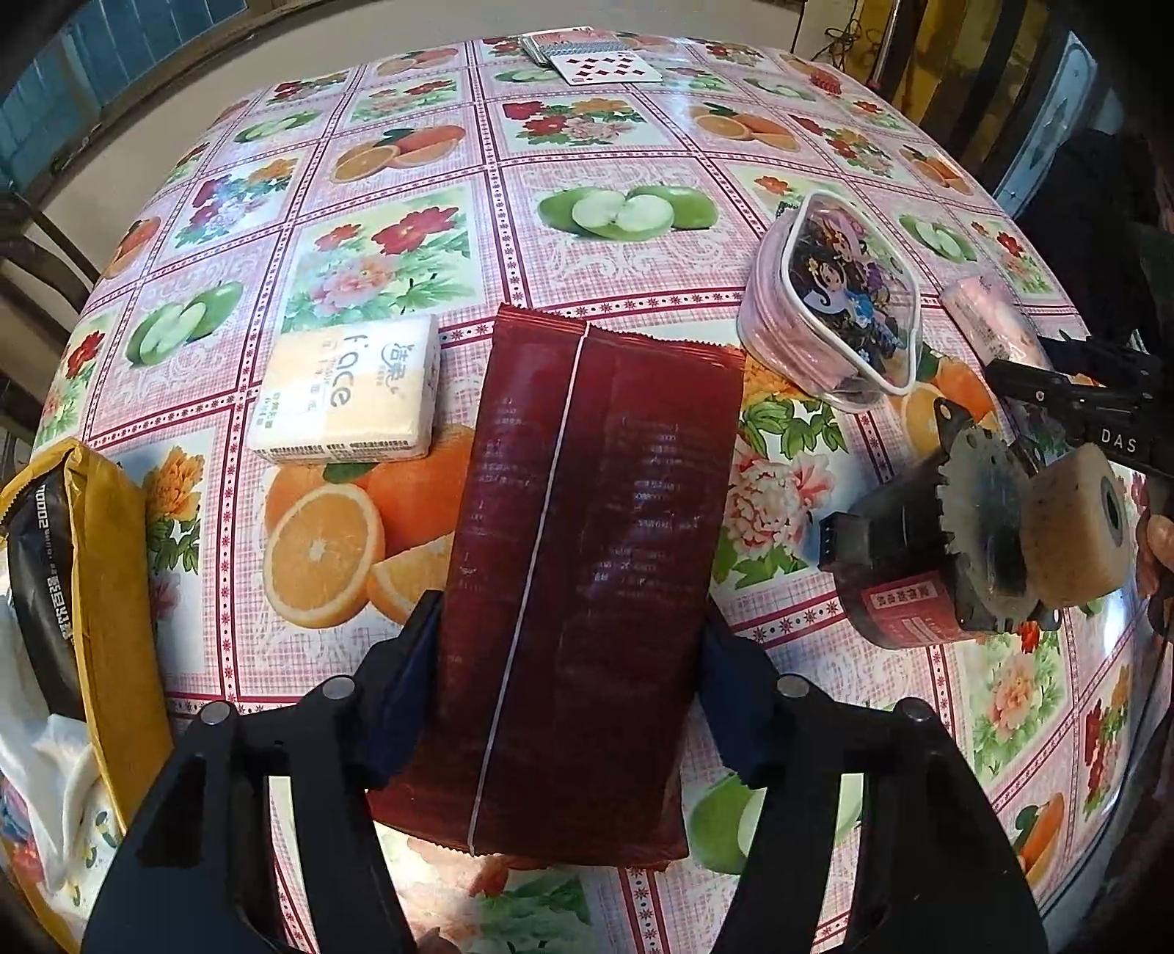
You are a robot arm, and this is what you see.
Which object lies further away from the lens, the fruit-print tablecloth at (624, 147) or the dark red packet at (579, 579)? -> The fruit-print tablecloth
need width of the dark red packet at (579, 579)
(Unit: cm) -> Roughly 6.0 cm
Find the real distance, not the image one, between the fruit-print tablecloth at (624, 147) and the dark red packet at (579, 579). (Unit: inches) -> Roughly 9.9 in
